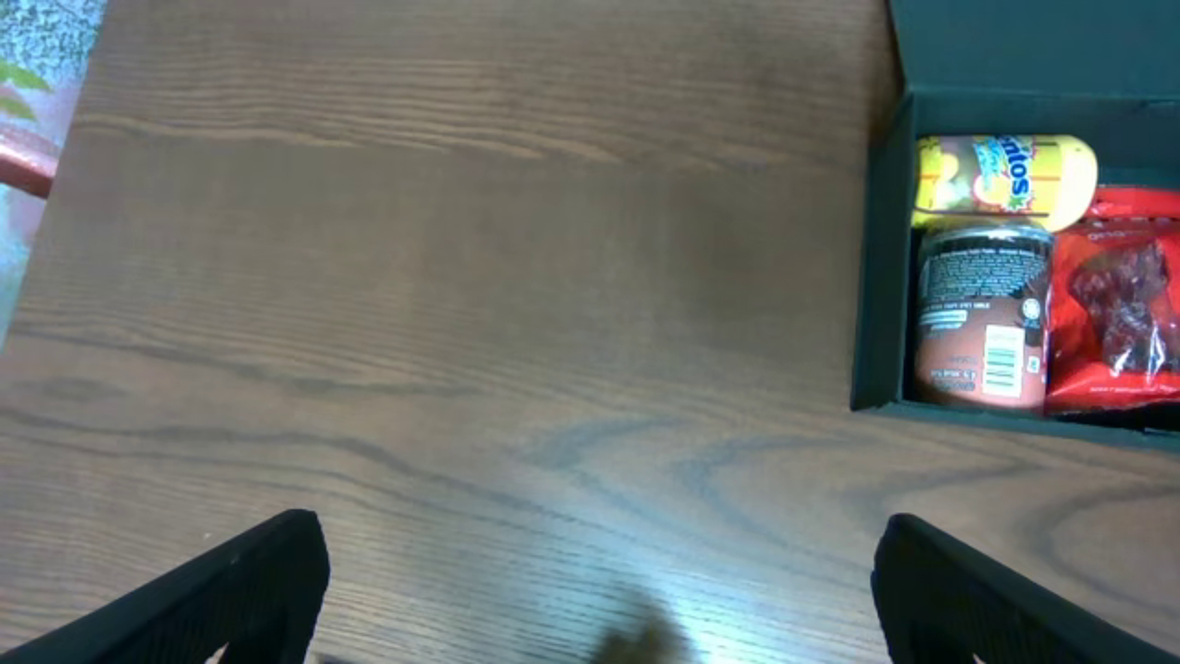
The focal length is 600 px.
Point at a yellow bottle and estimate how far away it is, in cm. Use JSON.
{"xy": [989, 176], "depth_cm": 34.6}
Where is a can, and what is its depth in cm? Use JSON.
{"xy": [981, 349], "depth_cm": 31.8}
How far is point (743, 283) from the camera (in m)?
0.414
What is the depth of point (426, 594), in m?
0.411
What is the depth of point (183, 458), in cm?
46.1
